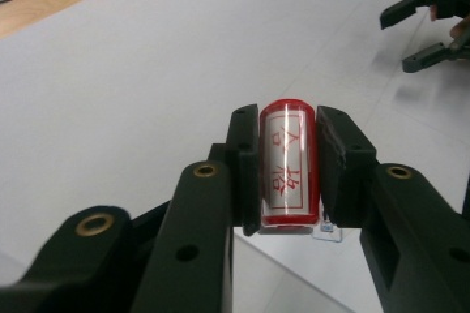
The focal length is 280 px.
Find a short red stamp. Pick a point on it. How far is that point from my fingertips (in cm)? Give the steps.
Where the fingertips would meet: pixel (280, 144), depth ≈ 10.8 cm
Short red stamp: pixel (287, 163), depth ≈ 10.2 cm
Ahead = object depth - fingertip depth = 10.2 - 10.8 = -0.6 cm
Right of the fingertips ≈ 0.3 cm
Down from the fingertips ≈ 0.7 cm
Total distance = sqrt(ahead^2 + right^2 + down^2) = sqrt((-0.6)^2 + 0.3^2 + 0.7^2) = 1.0 cm
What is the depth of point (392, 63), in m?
0.356
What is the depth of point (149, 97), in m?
0.288
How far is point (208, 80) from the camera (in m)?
0.308
